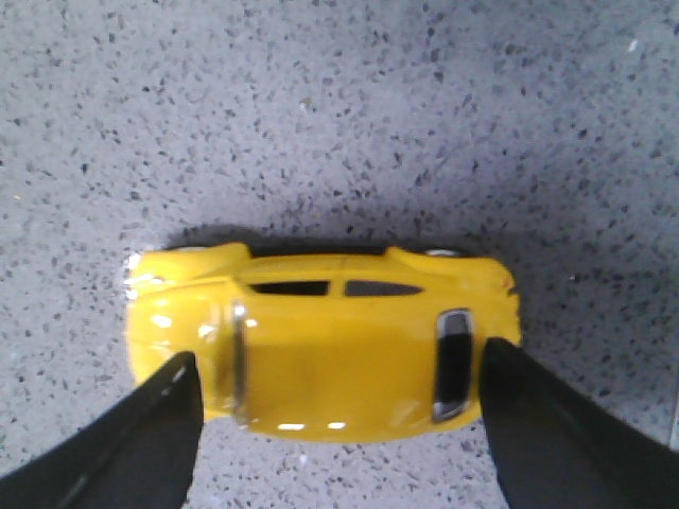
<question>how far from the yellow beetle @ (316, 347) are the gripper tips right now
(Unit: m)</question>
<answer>0.011 m</answer>
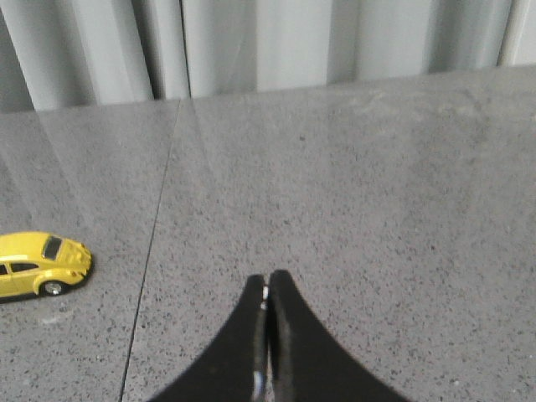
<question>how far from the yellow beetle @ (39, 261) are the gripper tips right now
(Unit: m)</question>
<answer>0.265 m</answer>
